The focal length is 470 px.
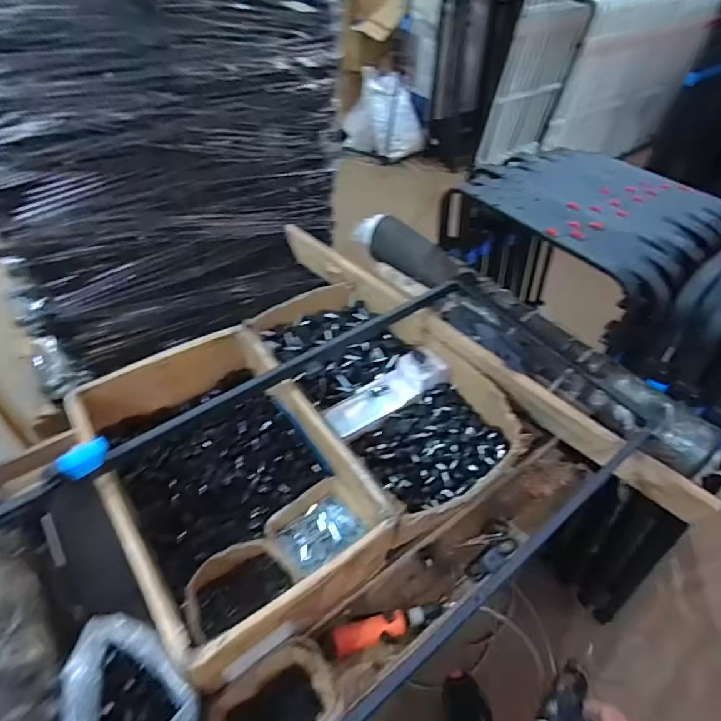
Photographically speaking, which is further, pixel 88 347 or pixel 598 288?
pixel 598 288

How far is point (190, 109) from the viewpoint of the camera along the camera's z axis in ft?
4.14

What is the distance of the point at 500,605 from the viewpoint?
138.3 centimetres

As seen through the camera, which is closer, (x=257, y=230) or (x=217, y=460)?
(x=217, y=460)

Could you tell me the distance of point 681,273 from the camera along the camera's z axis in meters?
0.86

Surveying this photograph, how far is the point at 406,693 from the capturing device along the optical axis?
3.933 feet

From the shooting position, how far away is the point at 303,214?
1.66 metres

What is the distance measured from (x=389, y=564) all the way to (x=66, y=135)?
4.014 ft

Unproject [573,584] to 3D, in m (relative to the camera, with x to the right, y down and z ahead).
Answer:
(0.644, 0.678, 1.438)

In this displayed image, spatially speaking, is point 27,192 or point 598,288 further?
point 598,288

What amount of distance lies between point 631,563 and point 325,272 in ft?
3.75

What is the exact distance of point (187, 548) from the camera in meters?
0.80

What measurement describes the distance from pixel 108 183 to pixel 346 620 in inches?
47.99

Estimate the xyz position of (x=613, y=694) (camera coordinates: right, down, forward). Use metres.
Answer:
(0.742, 0.978, 1.391)

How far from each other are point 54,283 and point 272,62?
88.2cm

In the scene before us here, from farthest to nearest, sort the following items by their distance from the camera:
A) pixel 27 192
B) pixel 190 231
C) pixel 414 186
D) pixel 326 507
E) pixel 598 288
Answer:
pixel 414 186
pixel 598 288
pixel 190 231
pixel 27 192
pixel 326 507

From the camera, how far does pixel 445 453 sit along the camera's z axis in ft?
3.02

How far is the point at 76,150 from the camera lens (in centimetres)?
118.7

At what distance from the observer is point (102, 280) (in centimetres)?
143.6

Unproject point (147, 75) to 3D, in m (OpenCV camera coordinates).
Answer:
(-0.527, -0.702, 1.172)

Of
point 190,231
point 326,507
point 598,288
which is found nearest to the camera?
point 326,507

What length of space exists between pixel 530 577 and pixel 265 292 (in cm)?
131.1

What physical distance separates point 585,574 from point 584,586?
0.04 metres
